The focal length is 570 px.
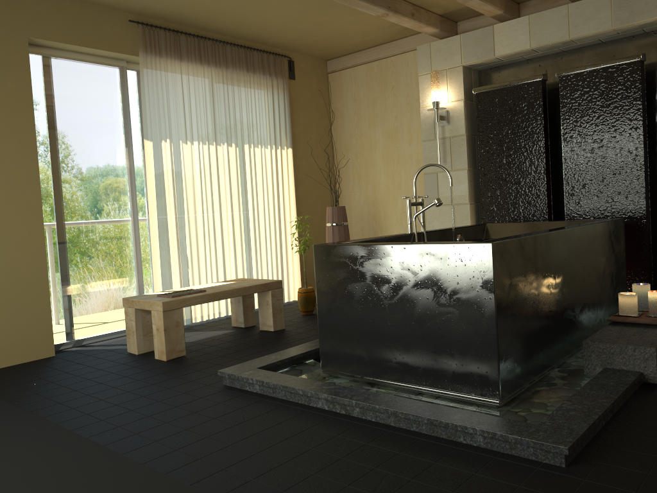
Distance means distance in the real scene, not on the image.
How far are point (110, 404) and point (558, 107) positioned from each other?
4.13 meters

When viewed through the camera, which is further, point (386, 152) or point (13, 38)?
point (386, 152)

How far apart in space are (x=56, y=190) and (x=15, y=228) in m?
0.50

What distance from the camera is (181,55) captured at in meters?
5.01

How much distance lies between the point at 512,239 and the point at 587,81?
2.47 m

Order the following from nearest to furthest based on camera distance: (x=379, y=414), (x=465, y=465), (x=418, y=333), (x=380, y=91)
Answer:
(x=465, y=465), (x=379, y=414), (x=418, y=333), (x=380, y=91)

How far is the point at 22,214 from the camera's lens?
13.2 feet

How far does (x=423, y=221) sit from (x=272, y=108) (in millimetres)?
2565

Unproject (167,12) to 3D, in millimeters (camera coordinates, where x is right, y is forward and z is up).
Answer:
(-1333, 4718, 1868)

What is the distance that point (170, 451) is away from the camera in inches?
90.7

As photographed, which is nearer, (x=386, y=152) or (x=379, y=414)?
(x=379, y=414)

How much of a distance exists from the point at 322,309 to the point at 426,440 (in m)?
1.08

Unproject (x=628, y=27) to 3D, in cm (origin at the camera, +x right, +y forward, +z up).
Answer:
(223, 422, 156)

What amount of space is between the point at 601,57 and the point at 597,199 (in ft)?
3.86

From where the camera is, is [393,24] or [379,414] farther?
[393,24]

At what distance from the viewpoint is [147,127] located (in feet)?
15.6

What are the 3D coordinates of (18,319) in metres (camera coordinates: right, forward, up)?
(-2.18, 4.00, -0.57)

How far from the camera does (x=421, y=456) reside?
6.93 ft

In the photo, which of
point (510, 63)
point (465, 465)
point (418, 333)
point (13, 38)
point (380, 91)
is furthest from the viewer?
point (380, 91)

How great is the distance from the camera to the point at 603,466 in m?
1.95

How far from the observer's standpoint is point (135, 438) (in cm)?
248

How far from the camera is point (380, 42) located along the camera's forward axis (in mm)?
5960

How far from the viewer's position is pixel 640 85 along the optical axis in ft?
13.7
